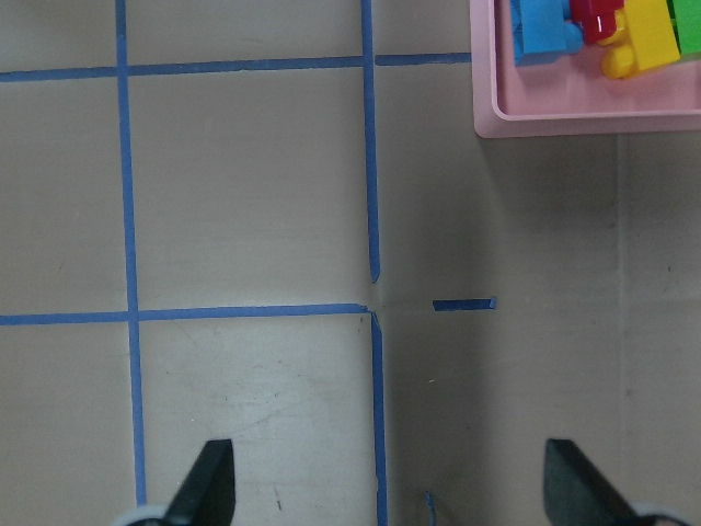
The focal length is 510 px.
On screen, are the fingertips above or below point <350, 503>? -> The fingertips appear above point <350, 503> in the frame.
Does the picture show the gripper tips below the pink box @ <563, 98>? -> Yes.
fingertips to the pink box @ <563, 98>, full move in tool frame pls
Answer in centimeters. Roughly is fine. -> The hand-frame displacement from the fingertips to the pink box @ <563, 98> is 19 centimeters right, 18 centimeters up and 35 centimeters forward.
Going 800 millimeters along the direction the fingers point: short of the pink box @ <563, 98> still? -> no
